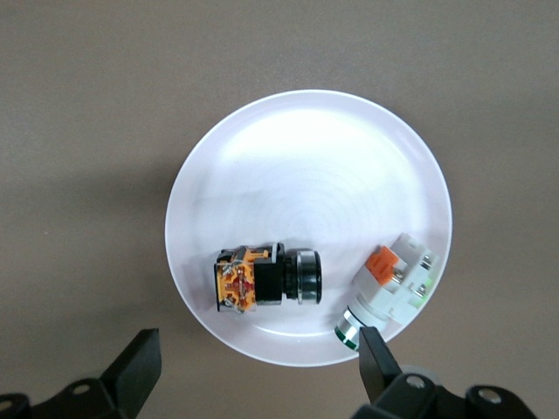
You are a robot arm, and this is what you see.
Input: how wide would u say the plate is
(in millimetres)
Output: 184 millimetres
Input: Please give distance of the orange switch located at (x=266, y=278) from the plate located at (x=305, y=175). (in millimetres)
Output: 72 millimetres
